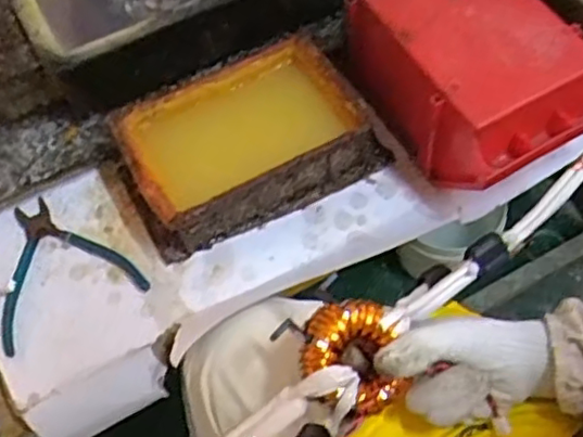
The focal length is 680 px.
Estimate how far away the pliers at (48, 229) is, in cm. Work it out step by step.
Opposite edges: (3, 350), (148, 280)
Actual size parallel to the image plane ~ 14.6 cm
Size in pixels = sqrt((148 - 3)**2 + (350 - 280)**2) = 161 px
Distance = focal length * actual size / size in pixels = 680 * 14.6 / 161 = 61.7 cm
